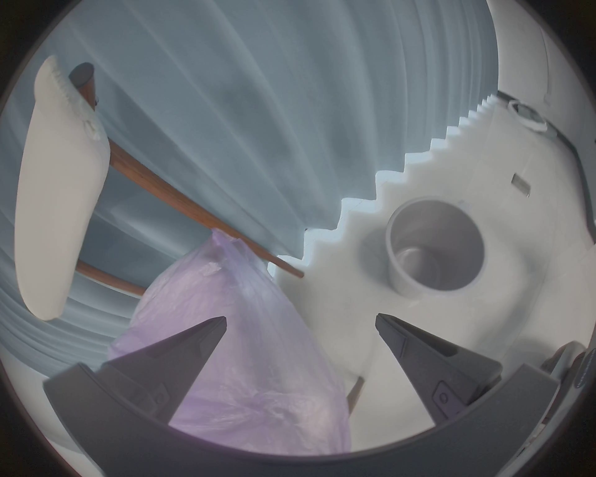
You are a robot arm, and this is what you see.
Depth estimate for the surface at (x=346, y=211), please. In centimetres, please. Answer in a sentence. Relative to the camera, the surface at (x=346, y=211) sits at a depth of 68.3 cm.
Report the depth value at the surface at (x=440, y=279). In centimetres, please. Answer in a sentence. The depth of the surface at (x=440, y=279) is 40.2 cm.
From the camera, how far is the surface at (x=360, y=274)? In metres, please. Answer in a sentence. The camera sees the surface at (x=360, y=274) at a depth of 0.555 m.
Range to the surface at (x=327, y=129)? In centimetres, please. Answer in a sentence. Seen from the camera, the surface at (x=327, y=129) lies at a depth of 41.4 cm.
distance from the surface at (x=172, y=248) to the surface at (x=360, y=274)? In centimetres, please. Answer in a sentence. A string stretched from the surface at (x=172, y=248) to the surface at (x=360, y=274) would measure 58.8 cm.
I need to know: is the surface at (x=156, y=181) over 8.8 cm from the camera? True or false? true
